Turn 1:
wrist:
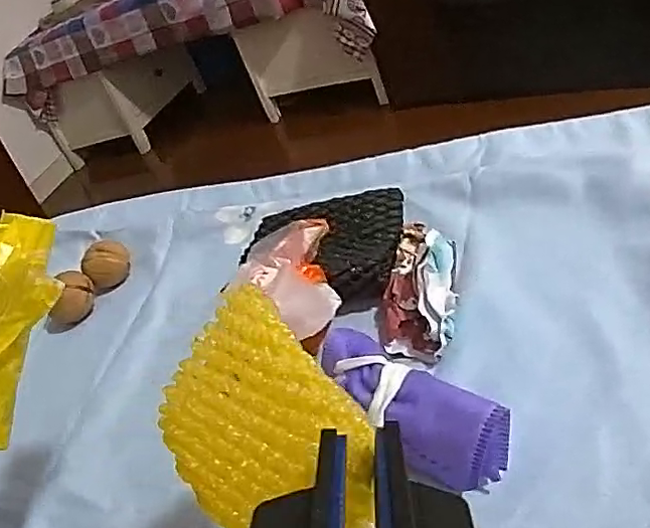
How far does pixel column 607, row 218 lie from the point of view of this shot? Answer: 0.30 m
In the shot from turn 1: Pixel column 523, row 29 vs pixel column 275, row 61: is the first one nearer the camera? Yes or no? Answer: yes
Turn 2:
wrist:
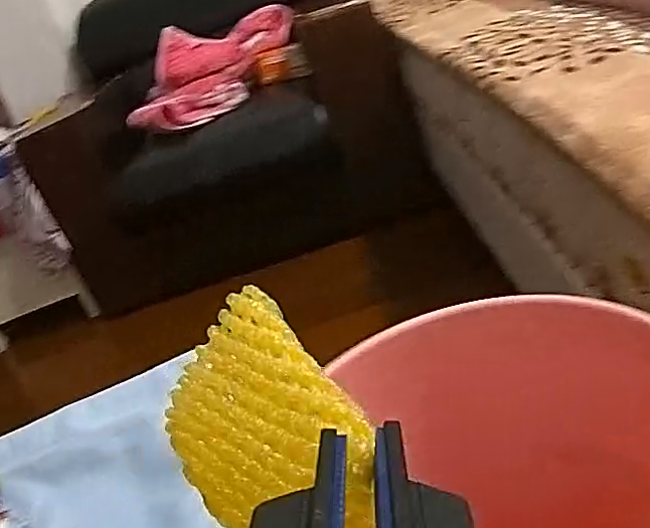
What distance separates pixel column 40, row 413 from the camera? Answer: 1.37 m
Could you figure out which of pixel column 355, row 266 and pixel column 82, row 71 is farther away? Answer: pixel column 82, row 71
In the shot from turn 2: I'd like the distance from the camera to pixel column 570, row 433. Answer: 0.33 m
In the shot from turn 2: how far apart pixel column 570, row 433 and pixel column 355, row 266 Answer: 1.10 m
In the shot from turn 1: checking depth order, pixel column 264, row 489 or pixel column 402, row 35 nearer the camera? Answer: pixel column 264, row 489
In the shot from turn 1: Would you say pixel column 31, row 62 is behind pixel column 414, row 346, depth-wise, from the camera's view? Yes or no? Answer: yes
